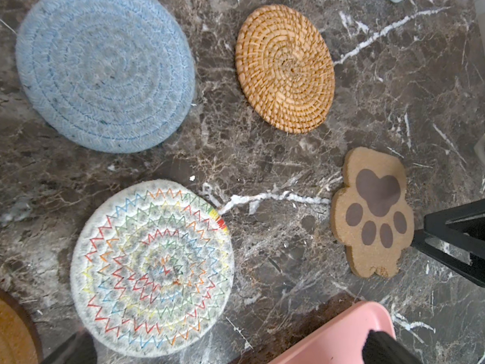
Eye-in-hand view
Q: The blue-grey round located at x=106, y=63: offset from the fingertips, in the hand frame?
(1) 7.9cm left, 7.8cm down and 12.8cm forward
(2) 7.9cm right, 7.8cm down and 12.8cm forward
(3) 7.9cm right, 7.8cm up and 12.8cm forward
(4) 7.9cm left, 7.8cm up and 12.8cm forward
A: (4)
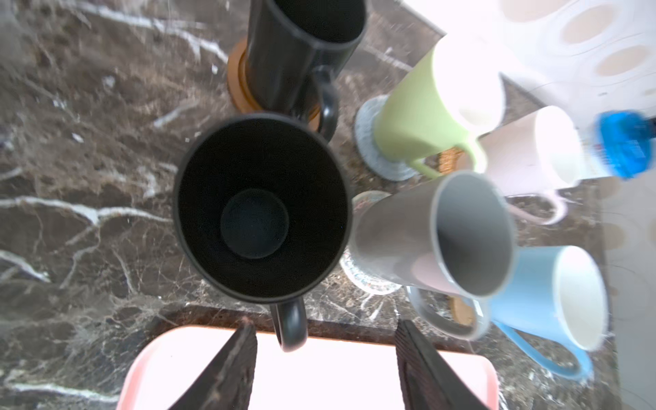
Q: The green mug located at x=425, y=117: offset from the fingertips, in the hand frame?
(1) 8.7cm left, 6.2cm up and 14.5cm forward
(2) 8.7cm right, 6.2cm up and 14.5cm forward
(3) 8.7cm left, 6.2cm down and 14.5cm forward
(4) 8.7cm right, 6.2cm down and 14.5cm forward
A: (2)
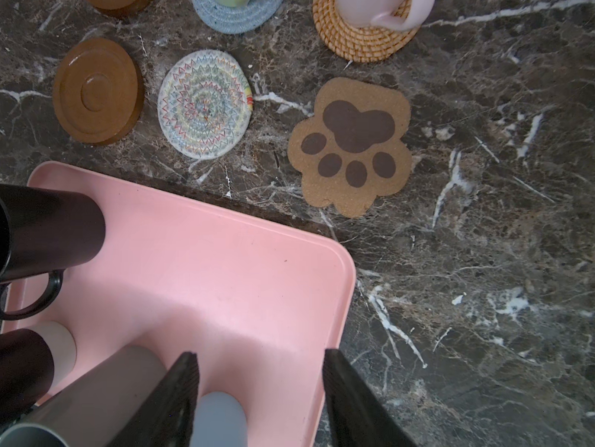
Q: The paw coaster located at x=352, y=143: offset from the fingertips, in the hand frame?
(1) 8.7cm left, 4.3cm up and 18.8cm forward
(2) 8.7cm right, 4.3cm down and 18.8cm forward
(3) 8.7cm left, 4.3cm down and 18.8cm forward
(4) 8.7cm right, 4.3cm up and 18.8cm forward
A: (4)
